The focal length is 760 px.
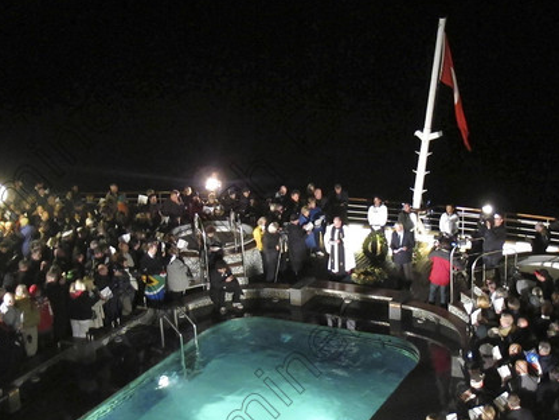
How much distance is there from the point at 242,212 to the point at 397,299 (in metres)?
5.00

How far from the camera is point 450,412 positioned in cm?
872

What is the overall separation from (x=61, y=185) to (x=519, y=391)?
27713 mm

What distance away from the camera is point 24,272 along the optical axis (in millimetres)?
13112

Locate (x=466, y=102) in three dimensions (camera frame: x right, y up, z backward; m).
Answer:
(14.31, 8.14, -57.55)

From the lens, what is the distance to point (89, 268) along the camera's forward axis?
45.3 ft

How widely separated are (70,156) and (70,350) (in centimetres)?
2677

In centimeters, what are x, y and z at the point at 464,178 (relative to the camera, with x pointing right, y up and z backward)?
(1183, 202, -4808)

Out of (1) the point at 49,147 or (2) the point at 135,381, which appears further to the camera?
(1) the point at 49,147

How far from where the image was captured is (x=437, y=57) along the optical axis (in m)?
15.7

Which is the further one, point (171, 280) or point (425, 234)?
point (425, 234)

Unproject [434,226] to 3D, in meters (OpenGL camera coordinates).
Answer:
(3.75, -0.41, -18.14)

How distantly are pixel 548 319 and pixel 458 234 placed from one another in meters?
6.48

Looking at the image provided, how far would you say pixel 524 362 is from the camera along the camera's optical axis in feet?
27.2

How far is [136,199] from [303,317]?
7614mm

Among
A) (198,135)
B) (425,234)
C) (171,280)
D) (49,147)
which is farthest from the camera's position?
(198,135)

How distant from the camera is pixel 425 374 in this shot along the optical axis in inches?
469

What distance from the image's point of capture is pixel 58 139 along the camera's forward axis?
37.3 m

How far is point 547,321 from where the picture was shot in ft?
31.2

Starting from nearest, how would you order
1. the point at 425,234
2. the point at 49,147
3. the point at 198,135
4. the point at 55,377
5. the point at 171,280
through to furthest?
the point at 55,377 → the point at 171,280 → the point at 425,234 → the point at 49,147 → the point at 198,135

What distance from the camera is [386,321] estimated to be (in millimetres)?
13937

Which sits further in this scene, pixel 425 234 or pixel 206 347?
pixel 425 234

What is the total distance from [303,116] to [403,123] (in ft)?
23.1
